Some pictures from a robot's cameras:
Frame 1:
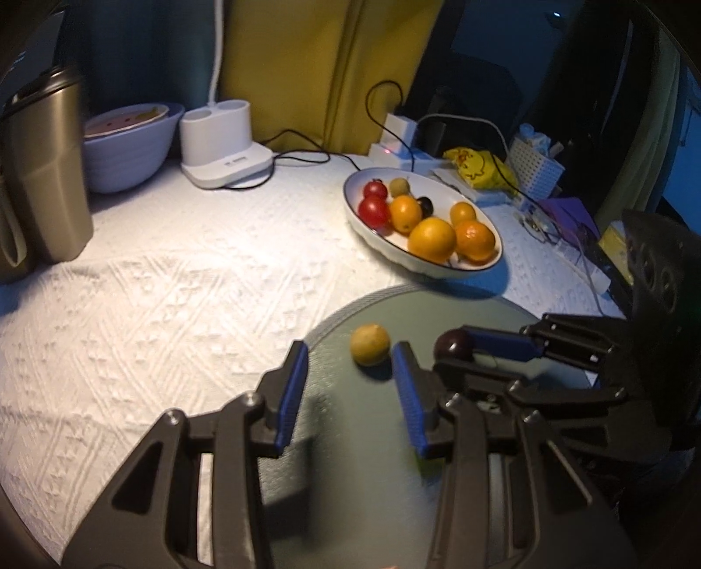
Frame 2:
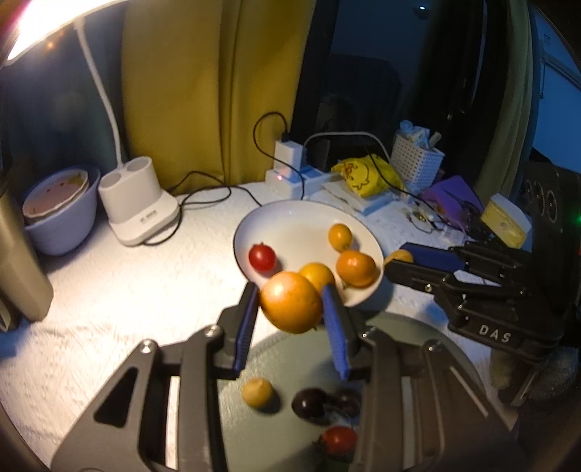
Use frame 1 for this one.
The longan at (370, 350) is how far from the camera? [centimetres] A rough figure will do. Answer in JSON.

{"estimate_cm": 15}

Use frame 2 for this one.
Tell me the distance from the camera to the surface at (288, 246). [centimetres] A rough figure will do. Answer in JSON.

{"estimate_cm": 28}

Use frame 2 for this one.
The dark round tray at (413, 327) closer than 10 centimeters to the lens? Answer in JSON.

{"estimate": false}

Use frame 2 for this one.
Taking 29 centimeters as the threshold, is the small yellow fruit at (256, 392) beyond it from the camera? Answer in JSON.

{"estimate": false}

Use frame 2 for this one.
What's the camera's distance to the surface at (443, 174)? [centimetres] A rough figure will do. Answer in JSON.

{"estimate_cm": 47}

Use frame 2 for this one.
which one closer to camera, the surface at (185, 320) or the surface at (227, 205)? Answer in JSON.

{"estimate": "surface at (185, 320)"}

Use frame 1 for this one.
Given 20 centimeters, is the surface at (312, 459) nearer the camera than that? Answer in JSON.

{"estimate": true}

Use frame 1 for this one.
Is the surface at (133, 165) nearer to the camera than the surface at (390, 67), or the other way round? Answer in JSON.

{"estimate": "surface at (133, 165)"}

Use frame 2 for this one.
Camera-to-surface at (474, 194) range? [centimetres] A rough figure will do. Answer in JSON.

{"estimate_cm": 43}

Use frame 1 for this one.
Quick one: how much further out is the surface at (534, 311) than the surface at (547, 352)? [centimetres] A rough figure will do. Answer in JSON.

{"estimate_cm": 10}

